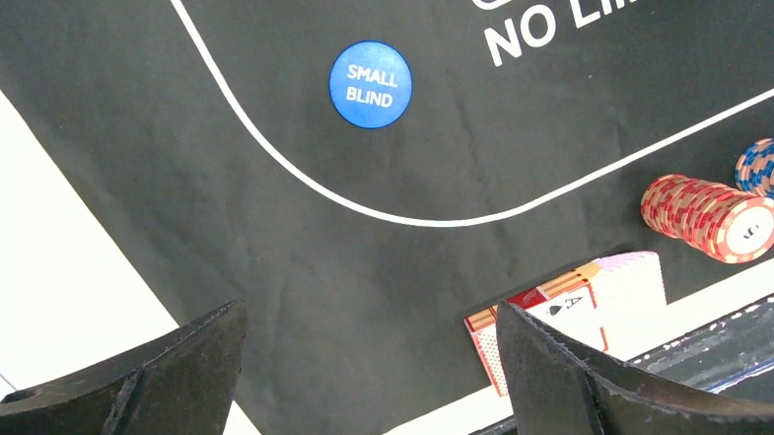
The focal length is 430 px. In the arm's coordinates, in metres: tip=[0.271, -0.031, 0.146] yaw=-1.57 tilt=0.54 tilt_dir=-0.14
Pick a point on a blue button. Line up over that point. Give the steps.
Blue button: pixel (371, 84)
Where the gripper would land: (362, 213)
Offset right in the picture ≈ 0.005 m
Offset up in the picture ≈ 0.080 m
Picture right, in the arm's axes = (cos(yaw), sin(yaw)) = (cos(-1.57), sin(-1.57)) = (0.001, -1.000)
Picture up, in the arm's axes = (-sin(yaw), cos(yaw)) = (1.000, 0.001)
Move = offset right × picture right + offset up × picture up = 0.005 × (0.001, -1.000) + 0.080 × (1.000, 0.001) = (0.080, -0.005) m
Target = tip + move = (0.271, -0.031) + (0.080, -0.005) = (0.351, -0.036) m
Length of the move = √(0.080² + (-0.005)²) = 0.080 m
Lined up before the move (within 0.02 m)? 0.080 ≥ 0.02, so no
